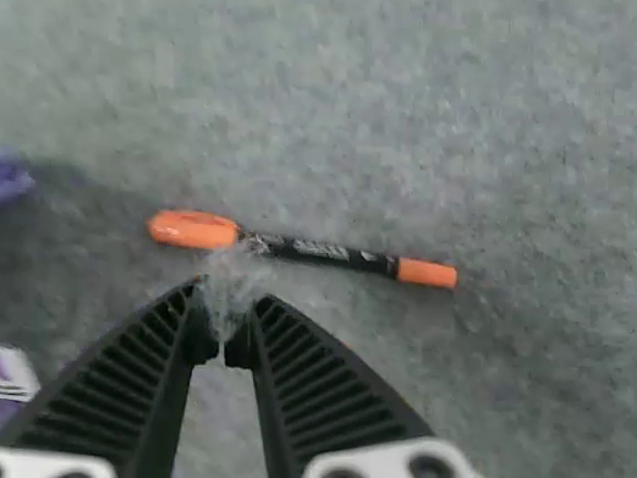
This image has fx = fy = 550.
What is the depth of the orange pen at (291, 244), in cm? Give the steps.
True size: about 14.3 cm
Endpoints: (149, 222), (456, 271)
Size in the image = sqrt((456 - 149)^2 + (271 - 222)^2) = 311 px
Depth = focal length * true size / size in the image = 550 * 14.3 / 311 = 25.3 cm
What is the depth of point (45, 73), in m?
0.313
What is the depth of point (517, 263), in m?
0.261
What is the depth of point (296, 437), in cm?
8.4
